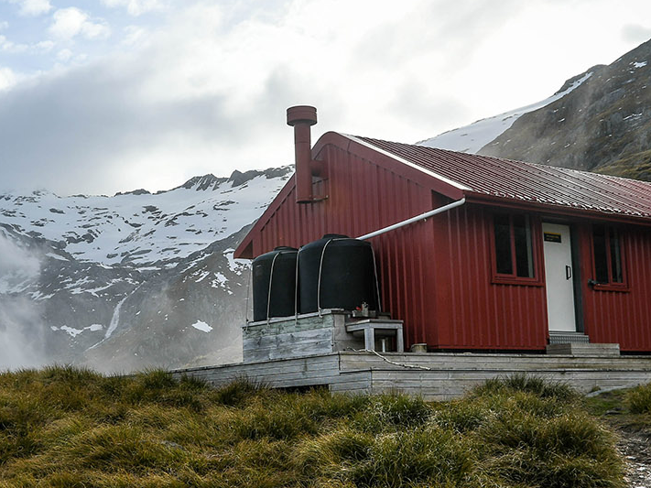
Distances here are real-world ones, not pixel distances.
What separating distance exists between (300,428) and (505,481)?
2509 mm

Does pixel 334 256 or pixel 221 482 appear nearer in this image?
pixel 221 482

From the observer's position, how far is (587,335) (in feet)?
50.5

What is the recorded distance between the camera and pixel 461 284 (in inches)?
533

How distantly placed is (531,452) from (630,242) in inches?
419

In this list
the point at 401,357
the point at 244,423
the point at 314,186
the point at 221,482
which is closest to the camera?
the point at 221,482

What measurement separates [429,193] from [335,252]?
2050mm

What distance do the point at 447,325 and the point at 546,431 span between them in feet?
19.2

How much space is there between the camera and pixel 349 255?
14444 millimetres

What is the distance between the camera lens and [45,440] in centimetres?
751

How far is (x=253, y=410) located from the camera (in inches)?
344

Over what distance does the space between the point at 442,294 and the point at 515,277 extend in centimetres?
171

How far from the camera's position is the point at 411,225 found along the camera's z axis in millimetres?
14146

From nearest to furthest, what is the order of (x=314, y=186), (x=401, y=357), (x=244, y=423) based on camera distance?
(x=244, y=423), (x=401, y=357), (x=314, y=186)

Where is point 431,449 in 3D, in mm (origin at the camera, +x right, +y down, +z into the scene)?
(847, 1679, 6310)

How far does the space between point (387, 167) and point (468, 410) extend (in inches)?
291

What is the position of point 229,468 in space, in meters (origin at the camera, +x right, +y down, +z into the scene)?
(-0.88, 2.05, 6.81)

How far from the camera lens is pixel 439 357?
1275 centimetres

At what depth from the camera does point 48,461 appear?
270 inches

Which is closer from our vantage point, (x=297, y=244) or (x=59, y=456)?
(x=59, y=456)

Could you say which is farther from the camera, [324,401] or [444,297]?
[444,297]

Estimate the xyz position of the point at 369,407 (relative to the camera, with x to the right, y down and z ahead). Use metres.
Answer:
(0.47, 1.83, 8.52)

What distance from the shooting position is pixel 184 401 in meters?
10.1
